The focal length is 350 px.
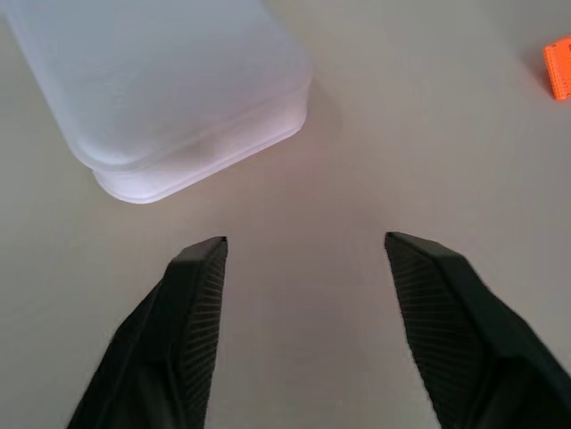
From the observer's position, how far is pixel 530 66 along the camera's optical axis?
0.198 m

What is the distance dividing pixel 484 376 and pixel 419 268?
24 millimetres

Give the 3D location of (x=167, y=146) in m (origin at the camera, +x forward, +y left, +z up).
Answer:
(0.132, 0.043, 0.026)

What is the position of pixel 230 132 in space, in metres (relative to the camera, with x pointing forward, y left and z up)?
(0.141, 0.020, 0.033)

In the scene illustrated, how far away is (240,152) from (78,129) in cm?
6.2

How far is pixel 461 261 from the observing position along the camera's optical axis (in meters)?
0.072

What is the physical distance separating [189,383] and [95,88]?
0.120 meters

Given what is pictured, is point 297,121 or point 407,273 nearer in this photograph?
point 407,273

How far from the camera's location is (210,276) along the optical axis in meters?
0.076

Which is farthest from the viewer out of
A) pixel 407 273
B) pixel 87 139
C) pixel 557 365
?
pixel 87 139

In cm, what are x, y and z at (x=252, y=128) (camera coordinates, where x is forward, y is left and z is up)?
(14.6, 1.1, 3.6)

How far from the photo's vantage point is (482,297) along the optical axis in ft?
0.221

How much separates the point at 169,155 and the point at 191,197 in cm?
1.9

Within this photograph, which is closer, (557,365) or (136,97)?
(557,365)

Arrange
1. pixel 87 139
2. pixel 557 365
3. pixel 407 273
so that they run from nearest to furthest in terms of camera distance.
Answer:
pixel 557 365
pixel 407 273
pixel 87 139

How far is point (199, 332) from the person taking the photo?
69mm

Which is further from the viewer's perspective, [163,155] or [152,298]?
[163,155]

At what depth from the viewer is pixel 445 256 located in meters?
0.072

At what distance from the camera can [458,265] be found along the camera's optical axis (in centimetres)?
7.0

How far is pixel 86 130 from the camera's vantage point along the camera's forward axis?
130mm

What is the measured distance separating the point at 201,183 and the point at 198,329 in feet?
0.289

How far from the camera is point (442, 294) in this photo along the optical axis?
0.068 meters

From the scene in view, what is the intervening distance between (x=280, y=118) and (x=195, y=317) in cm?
10.4
